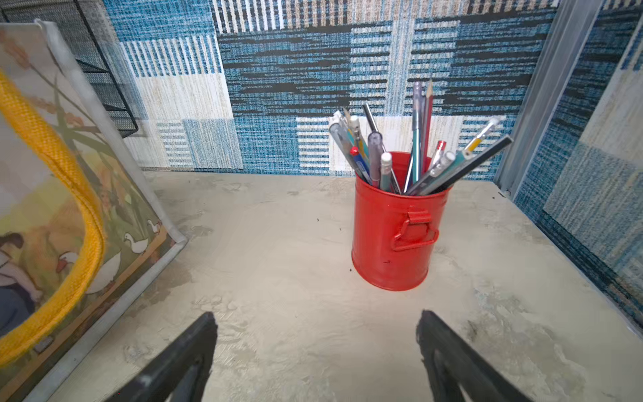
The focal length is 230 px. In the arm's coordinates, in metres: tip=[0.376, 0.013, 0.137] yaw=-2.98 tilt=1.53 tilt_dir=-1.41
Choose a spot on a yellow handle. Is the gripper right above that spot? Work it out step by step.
Yellow handle: pixel (72, 173)
Where the gripper would land: below the picture
Error right in the picture ~ -0.173 m
Error up in the picture ~ 0.088 m
Picture right, in the arm's axes = (cos(yaw), sin(yaw)) = (cos(-2.98), sin(-2.98)) = (-0.987, -0.161)
Picture up, in the arm's axes = (-sin(yaw), cos(yaw)) = (0.161, -0.987)
Move = error right * picture right + error up * picture up = -0.173 * (-0.987, -0.161) + 0.088 * (0.161, -0.987) = (0.185, -0.059) m
New position = tip + move = (0.376, 0.013) + (0.185, -0.059) = (0.561, -0.046) m
Length of the move = sqrt(0.185**2 + (-0.059)**2) = 0.194 m
Lined up (within 0.02 m)? 0.194 >= 0.02, so no
